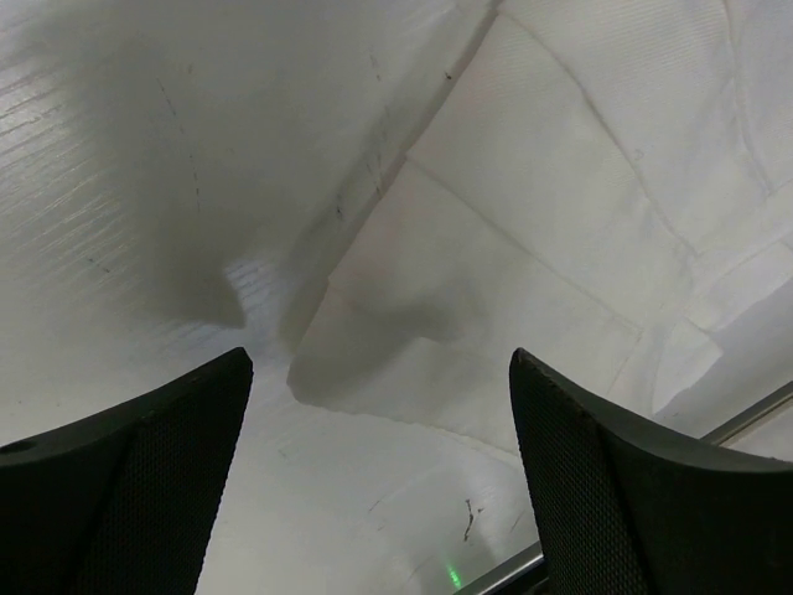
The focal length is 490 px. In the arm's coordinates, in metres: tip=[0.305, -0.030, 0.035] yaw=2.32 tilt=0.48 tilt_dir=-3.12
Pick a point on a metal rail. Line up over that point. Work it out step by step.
Metal rail: pixel (529, 558)
Going straight down, the gripper lands at: (355, 313)
Offset right in the picture ≈ 0.111 m
Offset up in the picture ≈ -0.217 m
Picture right, in the arm's axes = (cos(yaw), sin(yaw)) = (cos(2.32), sin(2.32)) = (-0.681, 0.732)
Picture up, in the arm's axes = (-sin(yaw), cos(yaw)) = (-0.732, -0.681)
Move = offset right × picture right + offset up × picture up = 0.111 × (-0.681, 0.732) + (-0.217) × (-0.732, -0.681) = (0.083, 0.229) m
Goal = tip + move = (0.305, -0.030) + (0.083, 0.229) = (0.388, 0.199) m
Distance to move = √(0.083² + 0.229²) = 0.244 m
Lined up already (within 0.02 m)? 0.244 ≥ 0.02, so no
